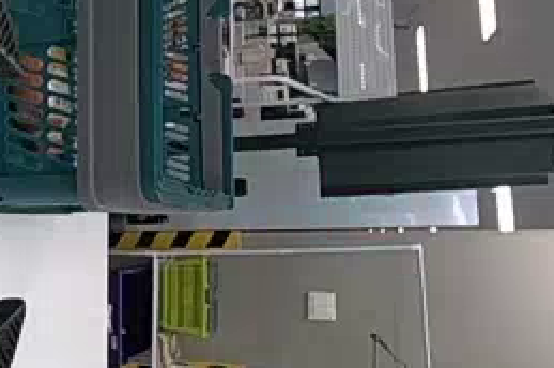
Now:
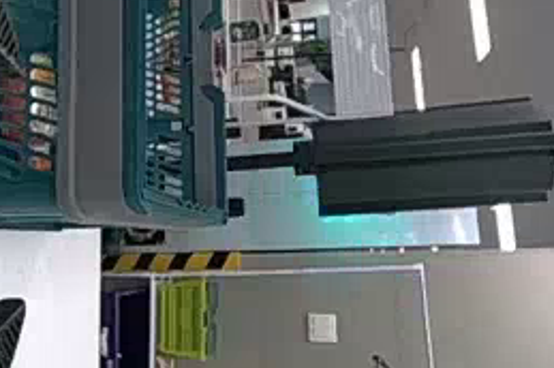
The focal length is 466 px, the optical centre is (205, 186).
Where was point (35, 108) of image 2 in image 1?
[52, 100]
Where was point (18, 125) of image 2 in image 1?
[36, 117]
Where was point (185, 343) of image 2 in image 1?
[187, 320]
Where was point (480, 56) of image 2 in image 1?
[486, 35]
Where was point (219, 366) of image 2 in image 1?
[220, 343]
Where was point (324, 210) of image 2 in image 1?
[325, 191]
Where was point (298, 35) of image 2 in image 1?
[301, 11]
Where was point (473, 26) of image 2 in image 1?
[480, 3]
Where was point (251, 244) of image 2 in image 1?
[252, 224]
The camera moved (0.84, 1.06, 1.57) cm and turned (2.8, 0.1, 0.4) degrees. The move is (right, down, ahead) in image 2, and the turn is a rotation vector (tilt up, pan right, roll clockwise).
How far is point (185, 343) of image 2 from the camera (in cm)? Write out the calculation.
In image 1: (187, 320)
Lens distortion: small
Without the rotation = (187, 320) rotated by (-2.8, -0.1, -0.4) degrees = (187, 345)
Parallax in x = 187 - 185 = 2 px, too small to triangulate
Depth by eye ≈ 193.3 cm
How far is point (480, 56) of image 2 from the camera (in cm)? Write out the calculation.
In image 1: (486, 35)
Lens distortion: small
Without the rotation = (486, 35) rotated by (-2.8, -0.1, -0.4) degrees = (480, 58)
Parallax in y = 58 - 56 = 2 px, too small to triangulate
Depth by eye ≈ 403.5 cm
